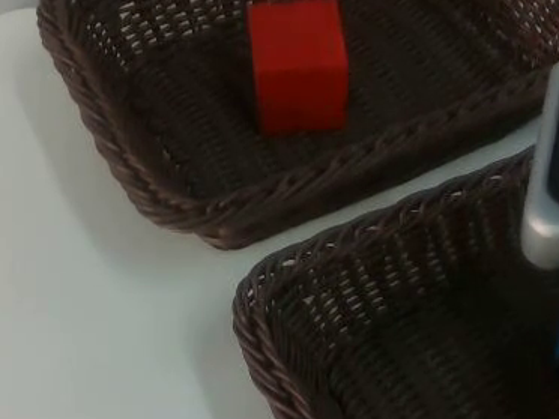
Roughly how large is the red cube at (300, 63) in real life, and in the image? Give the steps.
Real size ≈ 6.8 cm
Edge pixels: (294, 1), (307, 130)
Apparent size = √((307 − 294)² + (130 − 1)²) = 130 px
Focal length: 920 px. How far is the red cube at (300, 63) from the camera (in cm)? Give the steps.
Depth = focal length × real size ÷ apparent size = 920 × 6.8 ÷ 130 = 48.1 cm
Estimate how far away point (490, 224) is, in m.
0.467
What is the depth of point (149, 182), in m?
0.438
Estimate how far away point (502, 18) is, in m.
0.567
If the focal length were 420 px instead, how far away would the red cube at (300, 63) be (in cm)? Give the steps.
Depth = focal length × real size ÷ apparent size = 420 × 6.8 ÷ 130 = 22.0 cm
